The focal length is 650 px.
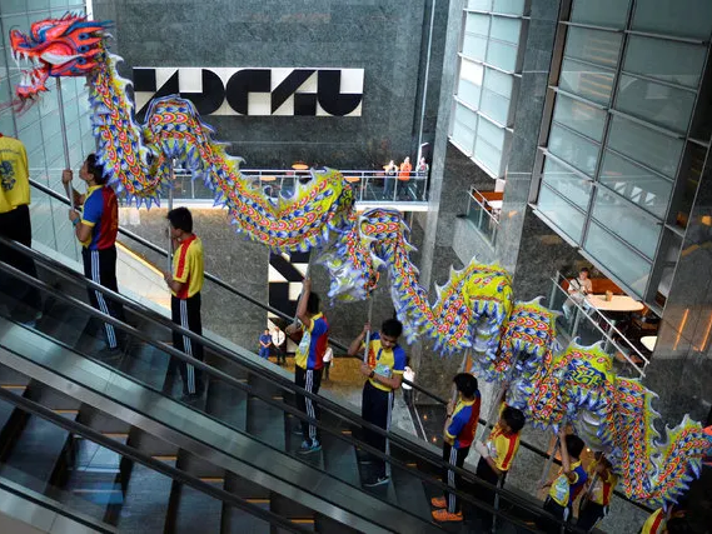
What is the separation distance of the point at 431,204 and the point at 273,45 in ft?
14.3

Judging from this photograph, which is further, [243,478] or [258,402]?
[258,402]

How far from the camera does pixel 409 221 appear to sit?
13412mm

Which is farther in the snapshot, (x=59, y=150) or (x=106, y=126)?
(x=59, y=150)

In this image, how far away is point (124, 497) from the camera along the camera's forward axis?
3.50 metres

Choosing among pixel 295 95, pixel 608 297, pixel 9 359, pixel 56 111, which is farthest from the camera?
pixel 295 95

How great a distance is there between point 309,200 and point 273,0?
905cm

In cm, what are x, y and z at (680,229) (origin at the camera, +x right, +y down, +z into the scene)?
(286, -33, 580)

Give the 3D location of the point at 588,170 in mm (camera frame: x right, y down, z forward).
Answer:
(2583, -1070, 7269)

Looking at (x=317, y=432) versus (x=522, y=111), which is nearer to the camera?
(x=317, y=432)

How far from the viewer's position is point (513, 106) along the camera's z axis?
30.5ft

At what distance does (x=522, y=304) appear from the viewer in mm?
4905

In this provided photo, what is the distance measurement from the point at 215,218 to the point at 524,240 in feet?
20.8

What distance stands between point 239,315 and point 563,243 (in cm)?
714

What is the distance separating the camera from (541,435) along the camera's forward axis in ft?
27.7

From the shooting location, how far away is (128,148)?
14.2 ft

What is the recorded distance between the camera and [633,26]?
6.42 meters

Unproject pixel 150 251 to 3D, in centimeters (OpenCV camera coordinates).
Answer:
(-398, -29, 1250)

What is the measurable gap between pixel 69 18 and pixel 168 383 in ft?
8.09

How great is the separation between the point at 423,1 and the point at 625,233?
787 cm

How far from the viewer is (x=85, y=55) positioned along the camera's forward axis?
4.06 m

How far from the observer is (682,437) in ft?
15.7

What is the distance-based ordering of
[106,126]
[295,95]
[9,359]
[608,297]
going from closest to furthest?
[9,359], [106,126], [608,297], [295,95]
